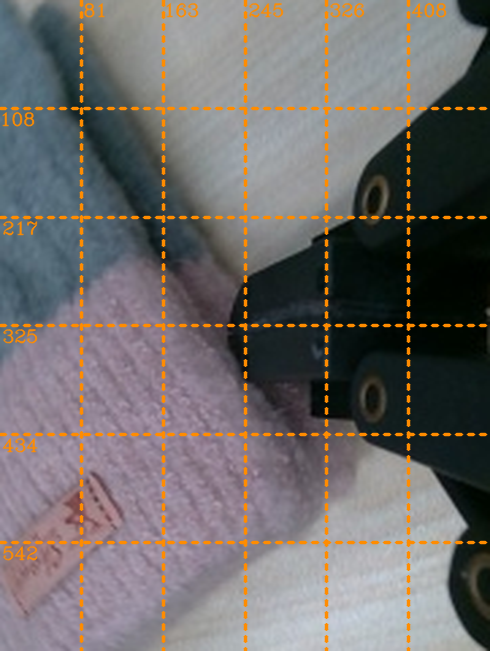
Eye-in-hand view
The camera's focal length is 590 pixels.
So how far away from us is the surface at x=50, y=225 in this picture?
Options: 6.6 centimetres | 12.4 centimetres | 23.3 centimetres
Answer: 12.4 centimetres
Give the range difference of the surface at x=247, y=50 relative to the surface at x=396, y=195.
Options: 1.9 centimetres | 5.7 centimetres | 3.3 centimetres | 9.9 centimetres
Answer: 5.7 centimetres
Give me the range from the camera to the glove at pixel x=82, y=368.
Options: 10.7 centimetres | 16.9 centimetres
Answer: 10.7 centimetres
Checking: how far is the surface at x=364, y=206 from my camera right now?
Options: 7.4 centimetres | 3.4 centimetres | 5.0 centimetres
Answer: 7.4 centimetres
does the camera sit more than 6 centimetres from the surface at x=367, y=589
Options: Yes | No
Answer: Yes
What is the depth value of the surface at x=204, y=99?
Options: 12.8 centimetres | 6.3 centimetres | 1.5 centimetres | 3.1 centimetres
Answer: 12.8 centimetres
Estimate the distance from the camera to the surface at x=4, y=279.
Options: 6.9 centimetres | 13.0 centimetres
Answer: 13.0 centimetres
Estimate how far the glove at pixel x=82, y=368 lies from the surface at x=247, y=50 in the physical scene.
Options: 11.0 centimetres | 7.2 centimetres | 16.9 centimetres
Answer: 7.2 centimetres
